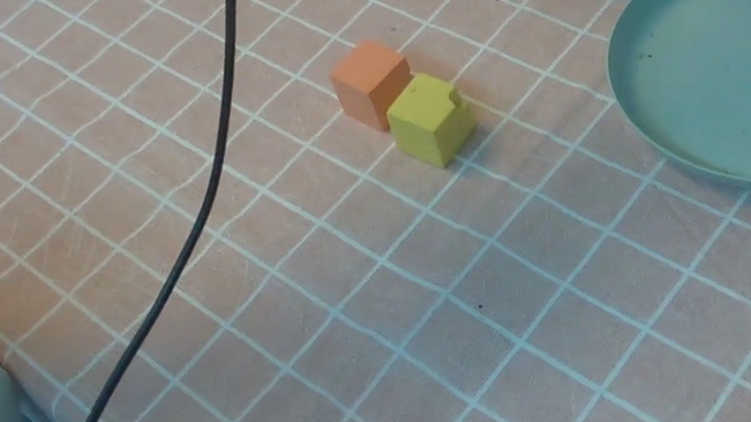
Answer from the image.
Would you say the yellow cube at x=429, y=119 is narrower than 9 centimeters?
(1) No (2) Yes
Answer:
2
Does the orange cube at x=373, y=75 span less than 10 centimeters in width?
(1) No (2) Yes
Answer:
2
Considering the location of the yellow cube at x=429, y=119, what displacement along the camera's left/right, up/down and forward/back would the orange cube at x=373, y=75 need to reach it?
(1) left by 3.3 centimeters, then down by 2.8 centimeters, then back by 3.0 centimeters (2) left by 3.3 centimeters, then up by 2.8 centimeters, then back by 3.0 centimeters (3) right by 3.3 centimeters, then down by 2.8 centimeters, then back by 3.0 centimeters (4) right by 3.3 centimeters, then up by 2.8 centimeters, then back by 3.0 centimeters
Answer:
3
